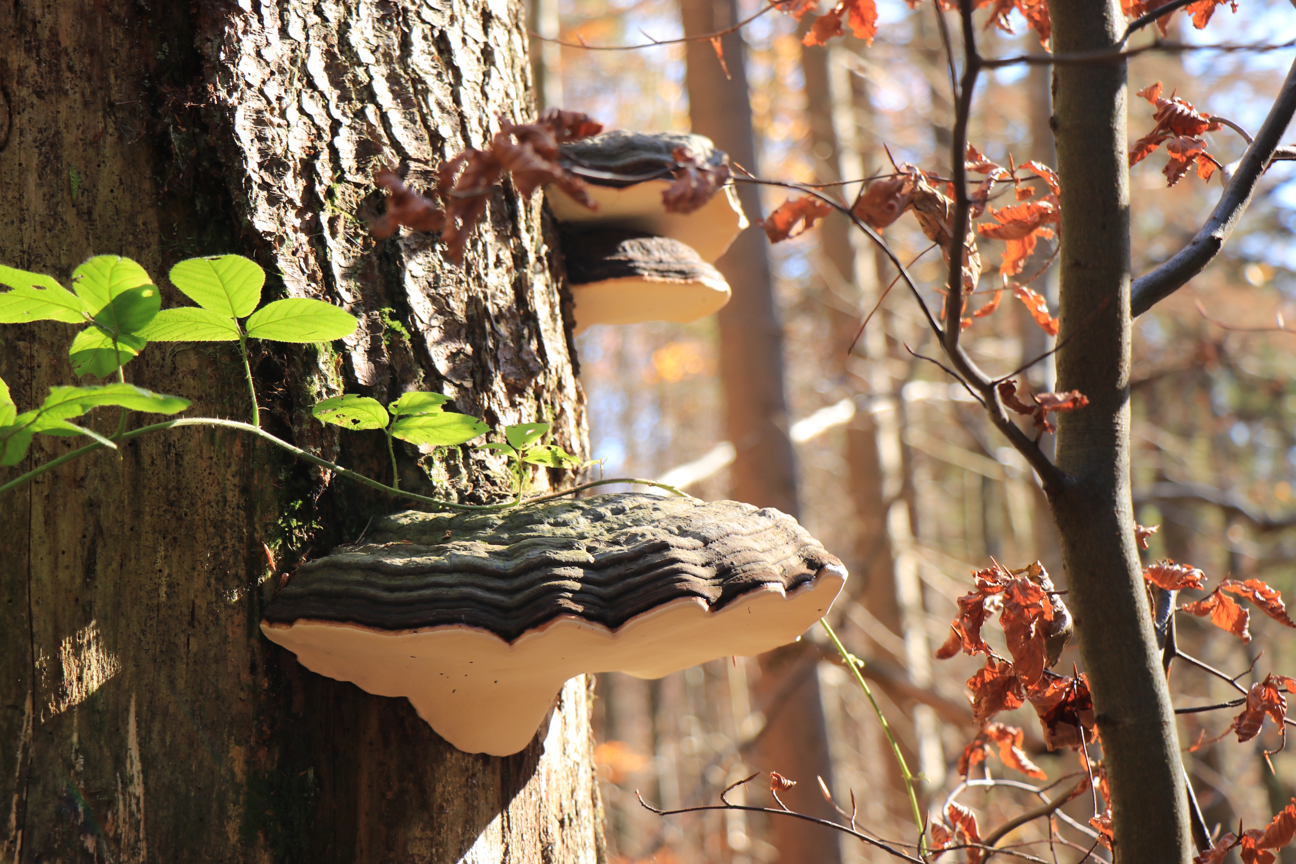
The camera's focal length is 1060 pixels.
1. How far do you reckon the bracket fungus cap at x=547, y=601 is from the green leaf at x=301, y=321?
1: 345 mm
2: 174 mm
2
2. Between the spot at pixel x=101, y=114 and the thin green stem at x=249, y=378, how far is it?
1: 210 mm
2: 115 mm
1
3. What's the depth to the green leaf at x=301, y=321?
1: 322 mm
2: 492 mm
2
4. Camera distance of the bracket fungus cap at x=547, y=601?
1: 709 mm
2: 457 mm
2
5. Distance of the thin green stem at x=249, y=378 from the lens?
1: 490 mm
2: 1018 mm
1
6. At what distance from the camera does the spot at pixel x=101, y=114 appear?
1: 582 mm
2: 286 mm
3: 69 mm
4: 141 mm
1
